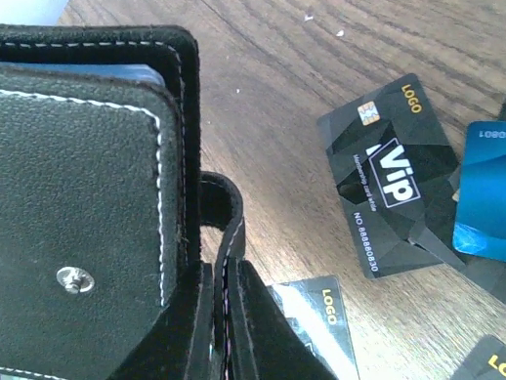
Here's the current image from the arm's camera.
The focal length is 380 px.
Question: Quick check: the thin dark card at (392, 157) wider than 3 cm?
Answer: Yep

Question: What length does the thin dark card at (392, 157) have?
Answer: The span of the thin dark card at (392, 157) along its longest direction is 8.4 cm.

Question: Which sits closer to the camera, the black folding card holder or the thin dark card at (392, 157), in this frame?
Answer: From the camera's viewpoint, the closer of the black folding card holder and the thin dark card at (392, 157) is the black folding card holder.

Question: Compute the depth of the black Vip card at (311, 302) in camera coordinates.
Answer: The distance between the lens and the black Vip card at (311, 302) is 18.4 cm.

